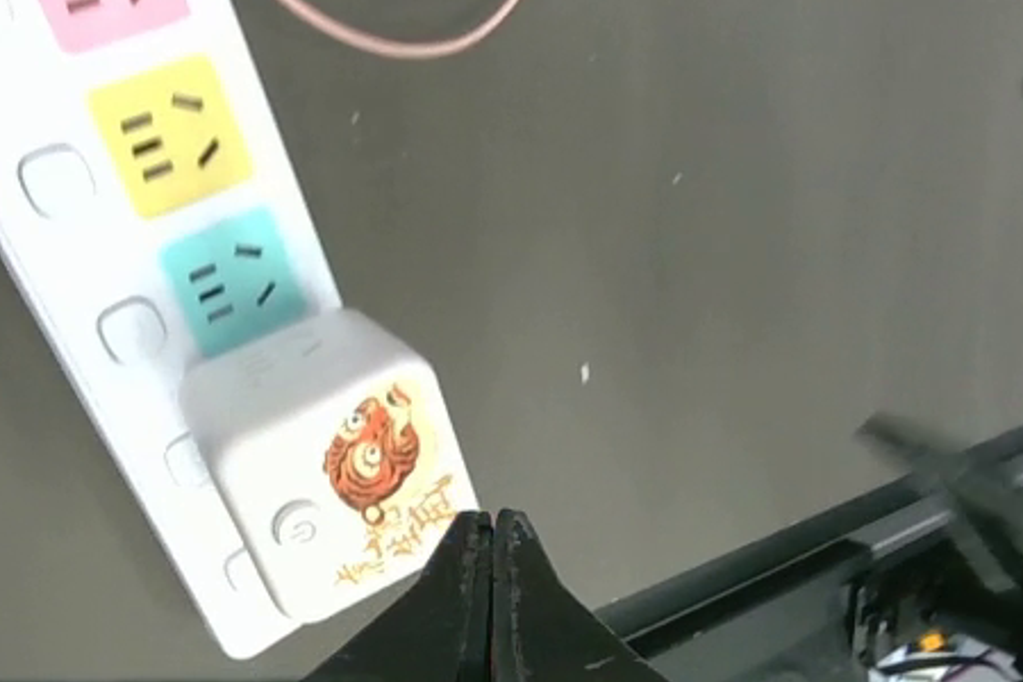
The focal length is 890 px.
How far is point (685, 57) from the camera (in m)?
0.355
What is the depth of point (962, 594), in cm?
55.9
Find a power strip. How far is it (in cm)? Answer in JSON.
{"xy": [53, 17], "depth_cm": 20.7}
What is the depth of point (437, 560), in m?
0.118
